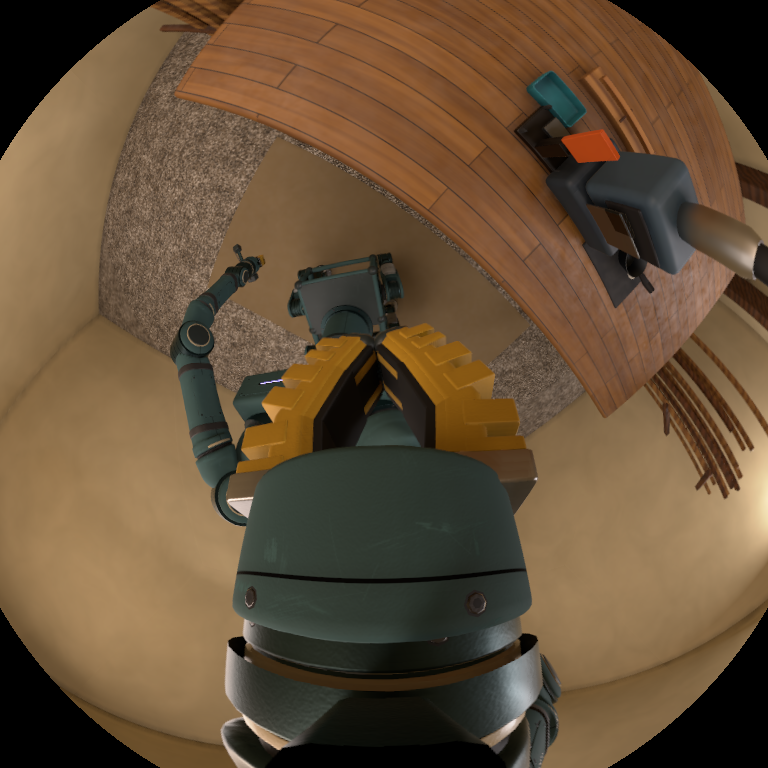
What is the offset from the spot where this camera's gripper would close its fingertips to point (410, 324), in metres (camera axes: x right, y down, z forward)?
(0.156, -0.341, 1.412)

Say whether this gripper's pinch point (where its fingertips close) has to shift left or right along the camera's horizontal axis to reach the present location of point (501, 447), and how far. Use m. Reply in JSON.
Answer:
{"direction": "right", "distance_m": 0.031}

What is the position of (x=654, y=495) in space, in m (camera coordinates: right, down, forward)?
(1.880, 0.775, 1.056)

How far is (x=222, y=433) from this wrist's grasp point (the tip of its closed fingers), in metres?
0.491

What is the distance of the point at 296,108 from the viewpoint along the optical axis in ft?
0.884

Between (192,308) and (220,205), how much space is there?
95.9 centimetres

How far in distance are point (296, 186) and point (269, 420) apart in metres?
1.138

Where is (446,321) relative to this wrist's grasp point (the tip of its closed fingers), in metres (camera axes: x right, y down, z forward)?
(0.369, -0.362, 1.400)

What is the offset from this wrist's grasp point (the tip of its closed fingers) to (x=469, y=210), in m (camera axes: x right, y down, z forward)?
(0.162, -0.320, 0.295)

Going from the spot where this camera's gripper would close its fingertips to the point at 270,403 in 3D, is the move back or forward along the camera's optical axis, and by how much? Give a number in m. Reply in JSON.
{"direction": "back", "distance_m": 0.032}

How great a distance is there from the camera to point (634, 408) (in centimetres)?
146.2

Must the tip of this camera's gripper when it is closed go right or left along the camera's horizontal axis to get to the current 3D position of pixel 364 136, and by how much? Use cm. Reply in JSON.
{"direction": "left", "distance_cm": 3.2}

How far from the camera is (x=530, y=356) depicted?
5.566 ft

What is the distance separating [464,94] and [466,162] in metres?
0.146

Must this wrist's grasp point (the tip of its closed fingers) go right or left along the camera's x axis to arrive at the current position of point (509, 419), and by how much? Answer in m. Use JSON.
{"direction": "right", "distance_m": 0.035}

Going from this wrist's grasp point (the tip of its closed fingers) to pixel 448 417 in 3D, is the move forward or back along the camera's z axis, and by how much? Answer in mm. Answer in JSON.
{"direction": "back", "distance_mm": 47}

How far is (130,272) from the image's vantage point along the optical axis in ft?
3.668

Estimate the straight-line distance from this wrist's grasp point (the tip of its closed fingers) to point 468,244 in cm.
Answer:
46.4

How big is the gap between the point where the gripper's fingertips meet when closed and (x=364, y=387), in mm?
13

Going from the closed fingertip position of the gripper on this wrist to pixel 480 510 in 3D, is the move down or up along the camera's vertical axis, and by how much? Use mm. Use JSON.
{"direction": "down", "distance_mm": 28}
